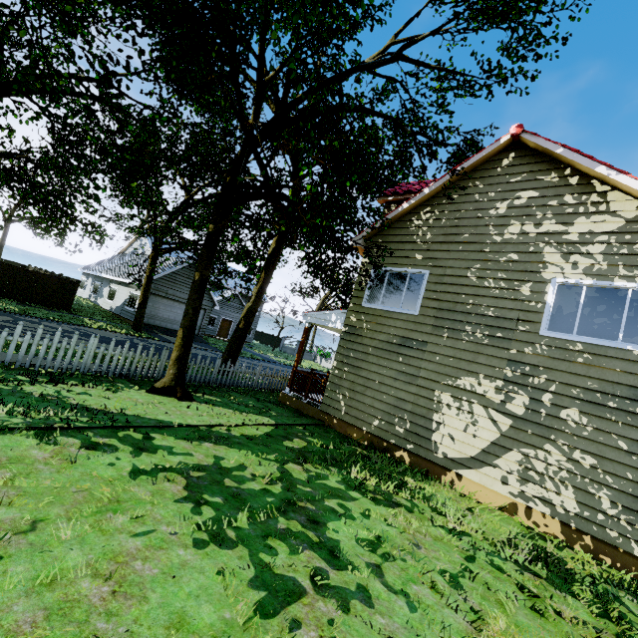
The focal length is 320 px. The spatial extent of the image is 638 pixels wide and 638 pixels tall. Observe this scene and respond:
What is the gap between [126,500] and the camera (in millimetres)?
3840

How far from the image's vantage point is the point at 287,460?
6.56 m

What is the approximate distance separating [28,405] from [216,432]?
3319mm

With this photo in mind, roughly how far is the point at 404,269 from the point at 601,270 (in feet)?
15.3

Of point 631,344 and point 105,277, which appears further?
point 105,277

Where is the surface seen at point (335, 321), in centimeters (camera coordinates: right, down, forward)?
(58, 9, 1125)

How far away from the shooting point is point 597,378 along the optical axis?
21.9ft

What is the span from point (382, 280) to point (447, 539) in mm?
7212

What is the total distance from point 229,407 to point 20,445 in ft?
16.8

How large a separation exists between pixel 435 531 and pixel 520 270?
20.8 feet

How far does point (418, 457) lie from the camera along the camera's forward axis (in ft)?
27.8

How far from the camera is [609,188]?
729cm

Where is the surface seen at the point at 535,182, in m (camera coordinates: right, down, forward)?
(5.63, -3.54, 8.29)

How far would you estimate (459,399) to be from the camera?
8188 mm

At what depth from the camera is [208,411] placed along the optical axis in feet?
27.0

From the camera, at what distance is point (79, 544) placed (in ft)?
9.91

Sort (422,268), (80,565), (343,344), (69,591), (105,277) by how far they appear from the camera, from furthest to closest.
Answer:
1. (105,277)
2. (343,344)
3. (422,268)
4. (80,565)
5. (69,591)

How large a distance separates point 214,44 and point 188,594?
10723 millimetres

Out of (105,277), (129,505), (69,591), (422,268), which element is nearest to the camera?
(69,591)

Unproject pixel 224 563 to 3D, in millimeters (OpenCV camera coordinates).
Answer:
(-976, 2535, 3305)

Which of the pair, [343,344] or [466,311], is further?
[343,344]

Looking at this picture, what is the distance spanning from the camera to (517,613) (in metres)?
3.85

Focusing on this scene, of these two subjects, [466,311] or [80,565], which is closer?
[80,565]
